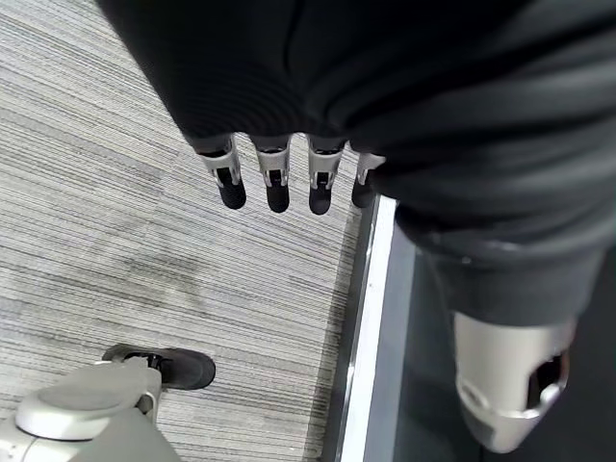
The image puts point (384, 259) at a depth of 596 mm.
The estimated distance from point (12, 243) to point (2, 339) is 151 mm.
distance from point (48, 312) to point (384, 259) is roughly 586 mm
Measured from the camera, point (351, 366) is 545 mm away.
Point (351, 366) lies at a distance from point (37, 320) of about 523 mm.
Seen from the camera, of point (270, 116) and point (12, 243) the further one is point (12, 243).
